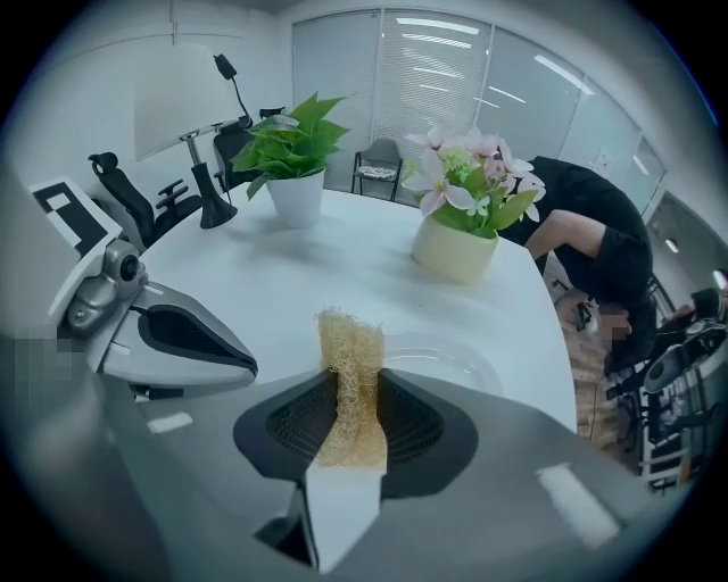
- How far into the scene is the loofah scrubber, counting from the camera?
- approximately 9.6 centimetres
